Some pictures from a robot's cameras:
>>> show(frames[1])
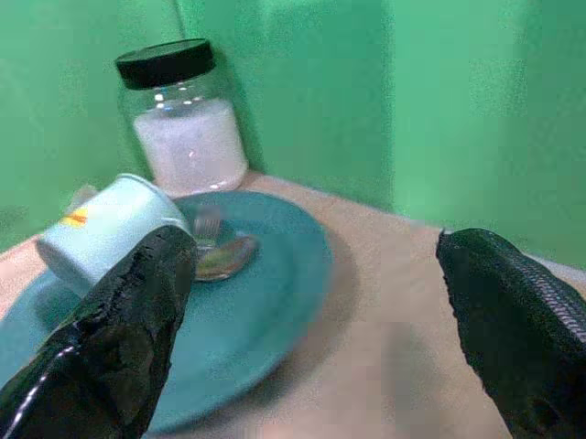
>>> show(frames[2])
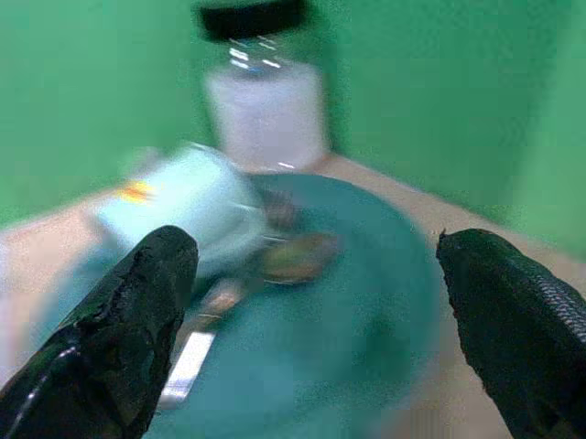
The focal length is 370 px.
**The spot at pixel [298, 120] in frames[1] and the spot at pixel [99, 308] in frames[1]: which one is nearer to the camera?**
Comparing the spot at pixel [298, 120] in frames[1] with the spot at pixel [99, 308] in frames[1], the nearer to the camera is the spot at pixel [99, 308] in frames[1].

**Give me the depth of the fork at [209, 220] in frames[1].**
The fork at [209, 220] in frames[1] lies at roughly 32.4 centimeters from the camera.

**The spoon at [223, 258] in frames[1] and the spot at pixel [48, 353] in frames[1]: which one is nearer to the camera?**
Of the spoon at [223, 258] in frames[1] and the spot at pixel [48, 353] in frames[1], the one in front from the camera's view is the spot at pixel [48, 353] in frames[1].

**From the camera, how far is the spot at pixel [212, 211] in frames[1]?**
The spot at pixel [212, 211] in frames[1] lies at roughly 33.2 centimeters from the camera.

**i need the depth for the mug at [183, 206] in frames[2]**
From the lens, the mug at [183, 206] in frames[2] is about 19.9 centimeters away.

